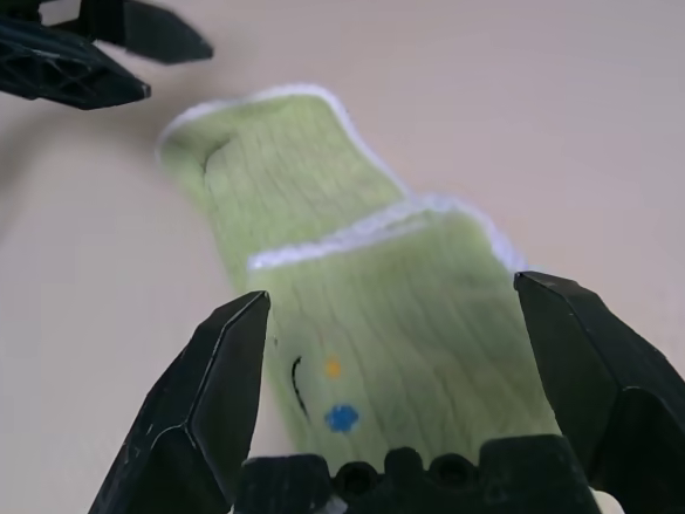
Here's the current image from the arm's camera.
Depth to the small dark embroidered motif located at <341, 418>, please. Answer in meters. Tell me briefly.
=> Approximately 0.19 m.
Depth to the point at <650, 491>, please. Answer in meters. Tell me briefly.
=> Approximately 0.07 m.
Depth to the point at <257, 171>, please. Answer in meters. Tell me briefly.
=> Approximately 0.29 m.
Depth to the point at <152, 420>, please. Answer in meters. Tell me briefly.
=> Approximately 0.08 m.
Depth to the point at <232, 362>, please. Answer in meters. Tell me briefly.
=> Approximately 0.10 m.
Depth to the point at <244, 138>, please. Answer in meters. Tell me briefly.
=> Approximately 0.31 m.
